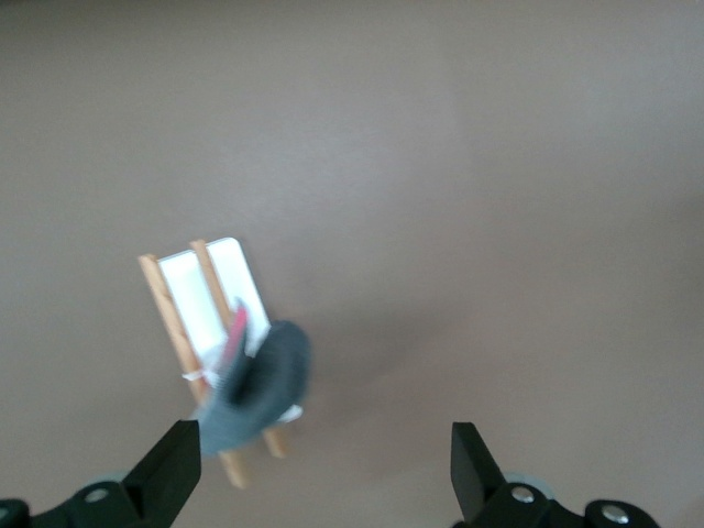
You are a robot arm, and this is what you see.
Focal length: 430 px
Tell me which is closer to the gripper: the towel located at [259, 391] or the rack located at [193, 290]. Reply in plain English. closer: the towel
